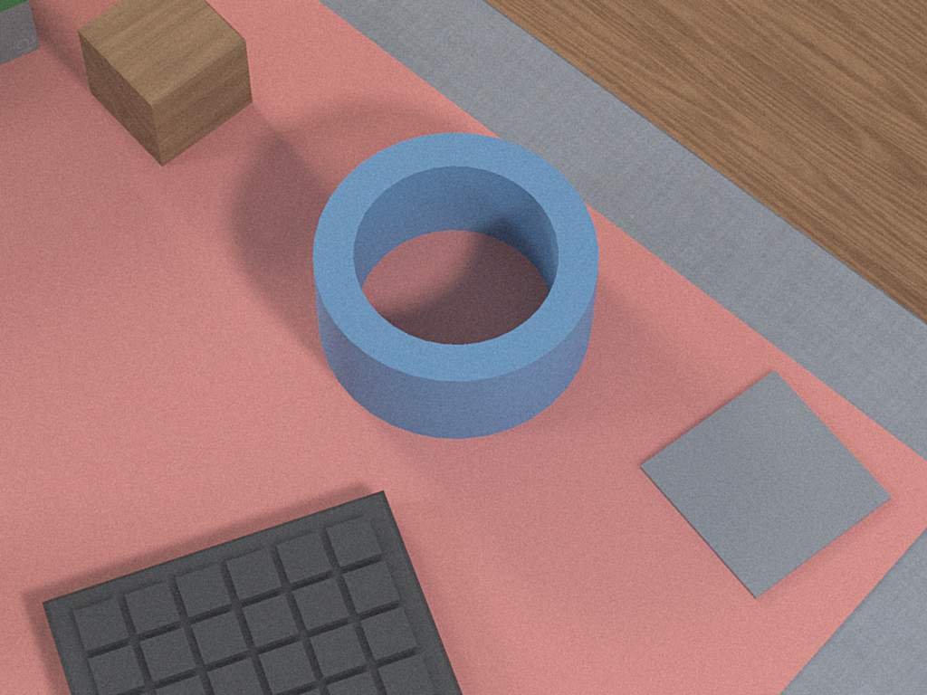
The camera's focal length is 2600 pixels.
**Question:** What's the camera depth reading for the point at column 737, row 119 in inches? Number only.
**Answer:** 80.3

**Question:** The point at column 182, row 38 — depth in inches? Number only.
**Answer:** 39.6

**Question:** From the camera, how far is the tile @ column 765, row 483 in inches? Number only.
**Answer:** 38.2

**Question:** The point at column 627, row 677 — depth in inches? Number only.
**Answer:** 36.8

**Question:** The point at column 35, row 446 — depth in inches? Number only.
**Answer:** 38.4

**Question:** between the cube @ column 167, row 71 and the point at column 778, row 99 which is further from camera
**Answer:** point at column 778, row 99

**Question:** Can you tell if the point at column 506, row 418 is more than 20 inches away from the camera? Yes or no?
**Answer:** yes

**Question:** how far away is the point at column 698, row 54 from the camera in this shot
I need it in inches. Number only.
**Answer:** 81.4

